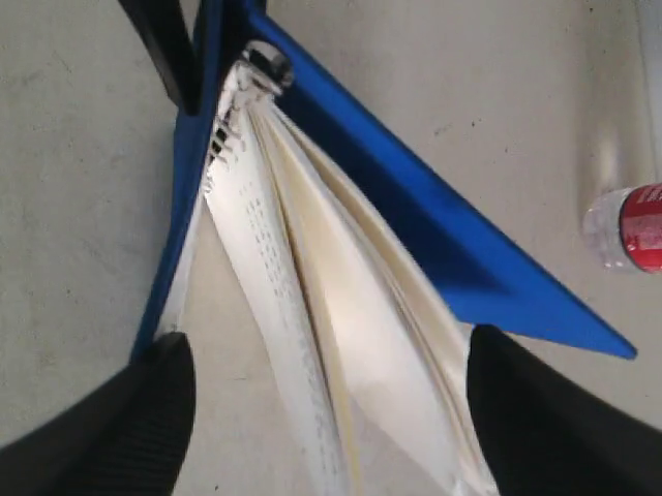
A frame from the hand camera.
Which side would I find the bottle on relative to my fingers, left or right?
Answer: right
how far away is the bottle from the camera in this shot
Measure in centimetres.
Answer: 36.6 centimetres
